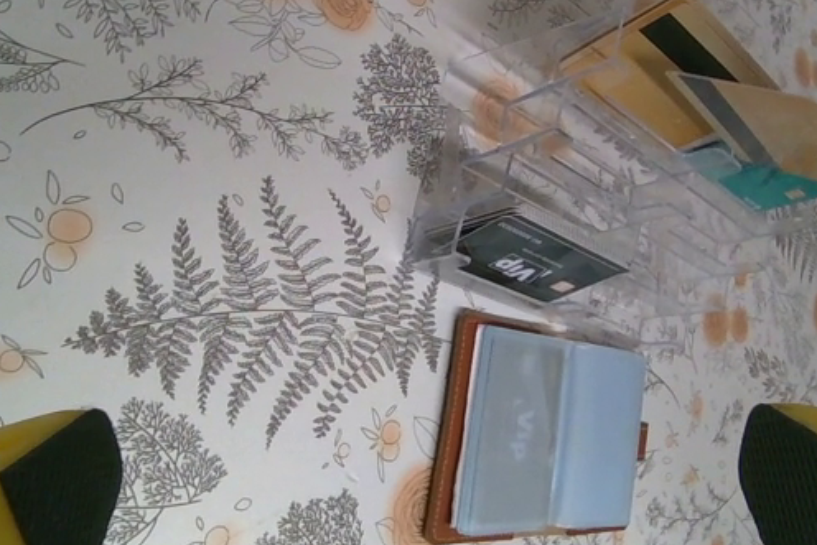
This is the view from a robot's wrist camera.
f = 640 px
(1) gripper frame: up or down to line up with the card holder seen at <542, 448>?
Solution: It's down in the gripper's frame.
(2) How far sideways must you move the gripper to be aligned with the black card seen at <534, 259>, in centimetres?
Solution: 5.1 cm right.
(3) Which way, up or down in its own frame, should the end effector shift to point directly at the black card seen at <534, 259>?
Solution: It's down in the gripper's frame.
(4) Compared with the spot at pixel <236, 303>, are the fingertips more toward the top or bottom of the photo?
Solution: The fingertips are closer to the bottom edge than the spot at pixel <236, 303>.
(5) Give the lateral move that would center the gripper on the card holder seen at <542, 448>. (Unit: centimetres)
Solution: 6.2 cm right.
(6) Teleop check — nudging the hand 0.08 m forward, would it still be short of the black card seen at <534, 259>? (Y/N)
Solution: Y
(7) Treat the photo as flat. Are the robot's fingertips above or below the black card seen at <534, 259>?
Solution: In the photo, the robot's fingertips are below the black card seen at <534, 259>.
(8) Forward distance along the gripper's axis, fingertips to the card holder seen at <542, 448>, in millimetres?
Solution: Around 168 mm to go.
